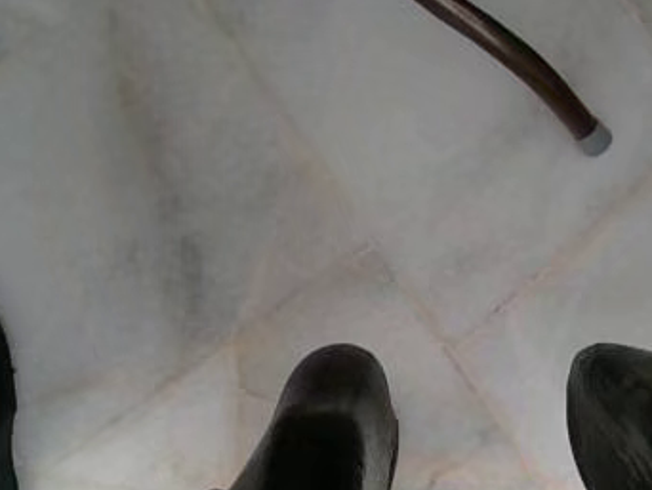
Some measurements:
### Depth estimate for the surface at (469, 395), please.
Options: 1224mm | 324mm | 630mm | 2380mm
630mm

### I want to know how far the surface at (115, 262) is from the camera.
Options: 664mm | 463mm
664mm

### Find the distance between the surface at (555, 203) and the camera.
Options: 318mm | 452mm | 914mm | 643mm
643mm

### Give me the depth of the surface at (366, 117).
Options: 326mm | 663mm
663mm

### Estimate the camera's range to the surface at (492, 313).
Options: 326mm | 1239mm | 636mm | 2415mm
636mm

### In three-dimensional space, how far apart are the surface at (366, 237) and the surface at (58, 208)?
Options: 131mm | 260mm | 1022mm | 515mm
260mm

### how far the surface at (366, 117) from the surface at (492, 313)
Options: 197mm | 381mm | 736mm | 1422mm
197mm

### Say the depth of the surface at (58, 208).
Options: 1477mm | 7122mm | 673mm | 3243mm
673mm

